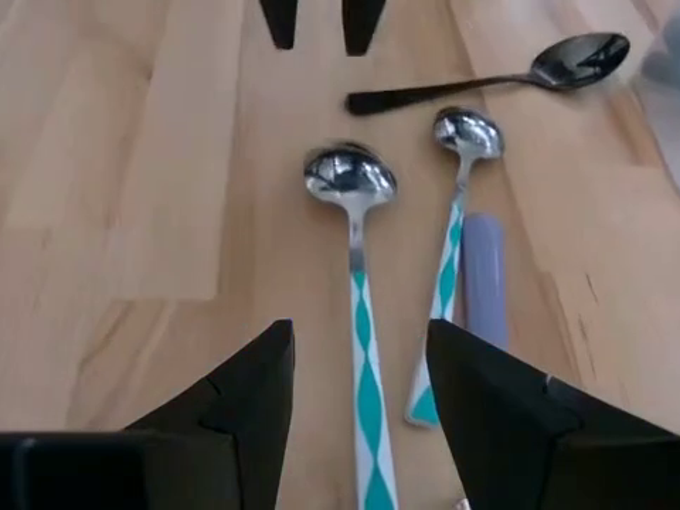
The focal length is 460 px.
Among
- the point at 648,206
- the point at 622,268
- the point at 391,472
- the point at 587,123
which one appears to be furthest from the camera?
the point at 587,123

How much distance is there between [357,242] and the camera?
0.649ft

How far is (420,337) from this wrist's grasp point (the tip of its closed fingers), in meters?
0.08

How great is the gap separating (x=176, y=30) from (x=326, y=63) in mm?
93

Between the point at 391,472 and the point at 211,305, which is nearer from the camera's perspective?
the point at 391,472

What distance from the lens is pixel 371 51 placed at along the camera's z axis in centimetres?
27.8

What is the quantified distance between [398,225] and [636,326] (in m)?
0.11

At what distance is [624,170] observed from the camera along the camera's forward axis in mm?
243

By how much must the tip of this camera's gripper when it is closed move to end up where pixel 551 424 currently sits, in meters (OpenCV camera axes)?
(0.021, 0.004, -0.047)

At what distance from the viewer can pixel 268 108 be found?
0.795ft

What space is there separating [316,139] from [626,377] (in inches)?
6.75

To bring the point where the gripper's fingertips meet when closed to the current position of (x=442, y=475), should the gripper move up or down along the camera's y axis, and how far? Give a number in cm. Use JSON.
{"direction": "down", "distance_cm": 5.5}

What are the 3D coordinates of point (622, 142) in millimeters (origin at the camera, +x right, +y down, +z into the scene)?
(155, -62, 255)

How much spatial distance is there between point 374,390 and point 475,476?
3.26 inches

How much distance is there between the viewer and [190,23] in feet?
0.91

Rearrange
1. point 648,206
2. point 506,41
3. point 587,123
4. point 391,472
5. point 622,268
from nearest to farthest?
point 391,472 < point 622,268 < point 648,206 < point 587,123 < point 506,41

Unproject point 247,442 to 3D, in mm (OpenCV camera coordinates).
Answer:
(-12, 25, 61)

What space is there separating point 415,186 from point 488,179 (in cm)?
3.8

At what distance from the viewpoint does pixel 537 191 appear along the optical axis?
229 mm

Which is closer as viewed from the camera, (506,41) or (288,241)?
(288,241)

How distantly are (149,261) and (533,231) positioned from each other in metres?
0.17

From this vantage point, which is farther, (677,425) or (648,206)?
(648,206)

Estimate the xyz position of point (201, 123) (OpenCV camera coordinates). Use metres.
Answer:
(-0.070, -0.067, 0.232)

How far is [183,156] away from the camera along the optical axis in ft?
0.72

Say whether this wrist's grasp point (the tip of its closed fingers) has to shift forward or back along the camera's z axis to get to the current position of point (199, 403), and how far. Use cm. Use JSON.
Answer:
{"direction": "back", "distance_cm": 4.6}

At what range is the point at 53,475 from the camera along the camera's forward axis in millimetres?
34

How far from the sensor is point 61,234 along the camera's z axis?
0.19 metres
